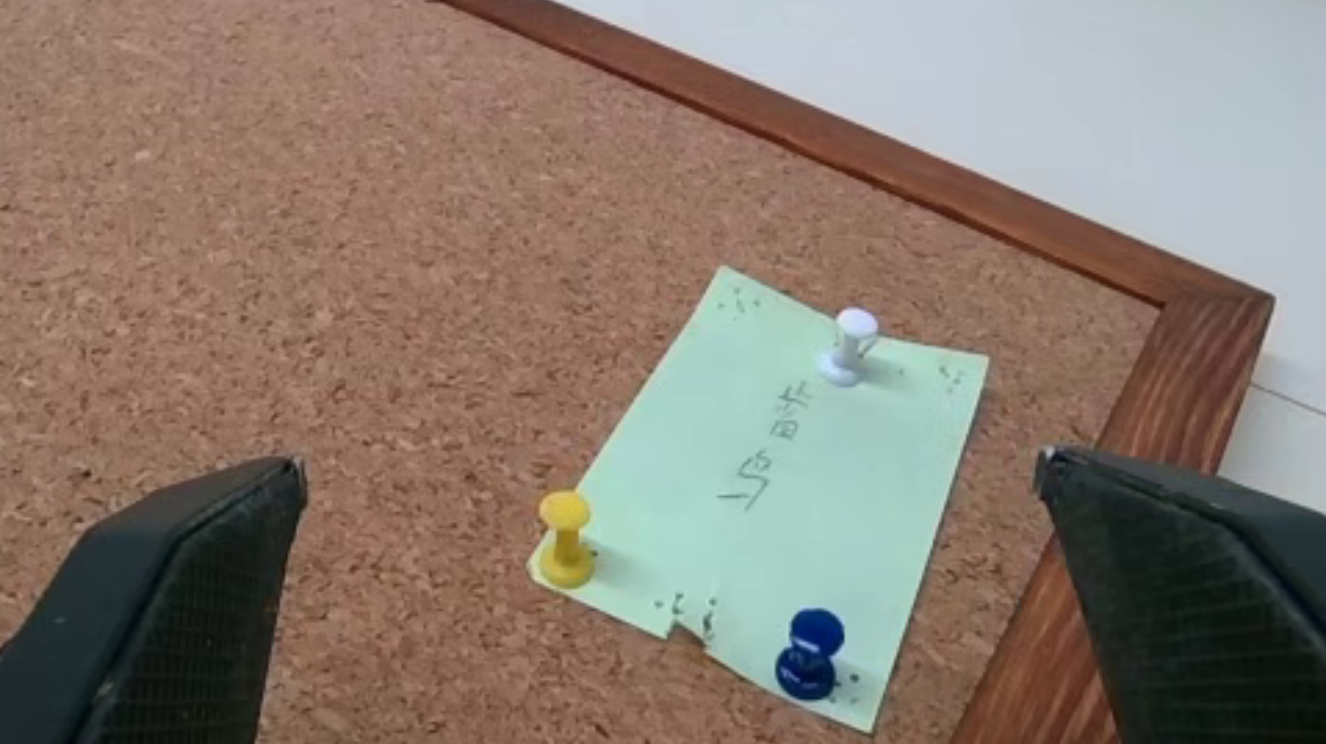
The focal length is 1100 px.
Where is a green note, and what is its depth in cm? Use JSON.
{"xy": [784, 488], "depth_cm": 16.5}
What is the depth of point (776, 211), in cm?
22.0
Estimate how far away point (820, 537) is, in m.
0.159
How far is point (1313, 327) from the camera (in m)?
0.231
